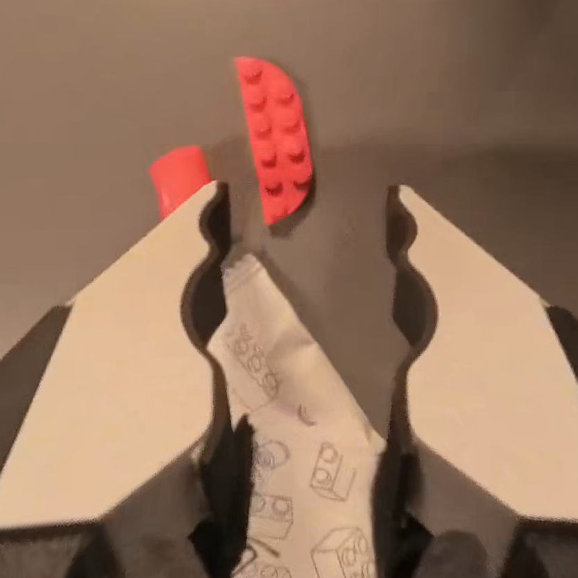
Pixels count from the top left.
Prompt: Checking: how far is the point at (x=14, y=180) from the loose red half-round plate @ (x=276, y=137)?
(A) 4.1 centimeters
(B) 2.2 centimeters
(C) 1.2 centimeters
(D) 7.8 centimeters
Response: D

Prompt: Is it the point at (x=470, y=548) or the point at (x=153, y=214) that's farther from the camera?
(A) the point at (x=153, y=214)
(B) the point at (x=470, y=548)
Response: A

Prompt: how much farther is the point at (x=560, y=78) compared to the point at (x=443, y=377)
(A) 16.3 centimeters
(B) 10.9 centimeters
(C) 7.2 centimeters
Response: C

Prompt: distance camera the loose red half-round plate @ (x=276, y=137)
(A) 15.7 centimeters
(B) 7.8 centimeters
Response: A

Prompt: Estimate how far from the lens the point at (x=157, y=107) is.
(A) 8.6 centimeters
(B) 16.2 centimeters
(C) 30.7 centimeters
Response: B

Prompt: please estimate depth for the point at (x=14, y=180)
(A) 28.7 centimeters
(B) 49.6 centimeters
(C) 16.6 centimeters
(D) 9.6 centimeters
Response: C

